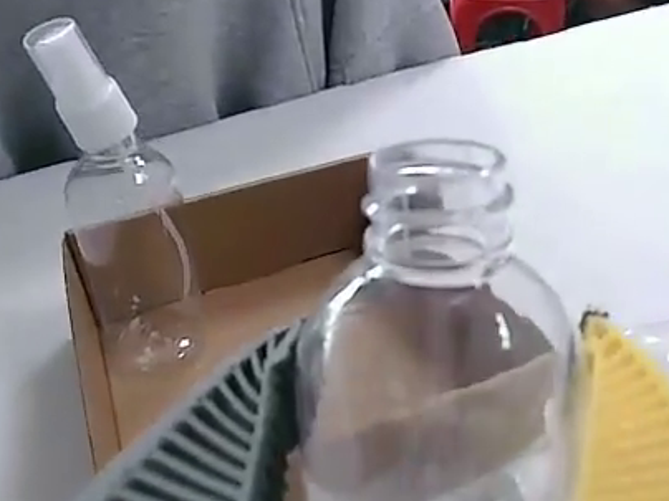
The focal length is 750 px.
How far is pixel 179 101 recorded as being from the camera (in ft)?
1.63

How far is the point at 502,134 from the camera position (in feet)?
1.51

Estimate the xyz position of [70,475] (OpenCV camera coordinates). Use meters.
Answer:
(-0.097, 0.083, 0.294)

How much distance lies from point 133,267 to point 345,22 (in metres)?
0.28

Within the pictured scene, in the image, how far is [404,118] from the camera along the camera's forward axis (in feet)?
1.61

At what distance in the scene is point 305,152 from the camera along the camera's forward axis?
0.47 m

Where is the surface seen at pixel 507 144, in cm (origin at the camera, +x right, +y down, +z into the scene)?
(10.7, -6.5, 45.2)

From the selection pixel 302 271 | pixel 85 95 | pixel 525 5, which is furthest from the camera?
pixel 525 5

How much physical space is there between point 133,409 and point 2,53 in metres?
0.24

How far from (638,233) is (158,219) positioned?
232mm

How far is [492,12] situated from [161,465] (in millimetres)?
1445

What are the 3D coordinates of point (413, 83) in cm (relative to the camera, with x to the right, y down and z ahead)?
(5.7, -12.1, 53.2)

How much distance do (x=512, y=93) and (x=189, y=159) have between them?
0.22 metres

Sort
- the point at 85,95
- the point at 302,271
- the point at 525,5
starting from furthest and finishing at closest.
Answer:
1. the point at 525,5
2. the point at 302,271
3. the point at 85,95

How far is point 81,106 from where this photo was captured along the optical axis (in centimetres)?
27.0

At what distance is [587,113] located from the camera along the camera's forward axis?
472 millimetres

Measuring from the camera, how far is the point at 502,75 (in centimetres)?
52.7

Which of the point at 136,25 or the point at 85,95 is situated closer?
the point at 85,95

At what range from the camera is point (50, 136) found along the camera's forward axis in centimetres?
48.1

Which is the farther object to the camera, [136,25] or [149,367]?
[136,25]

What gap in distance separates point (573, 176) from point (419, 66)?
0.18 m

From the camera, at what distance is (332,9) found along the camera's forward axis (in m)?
0.52
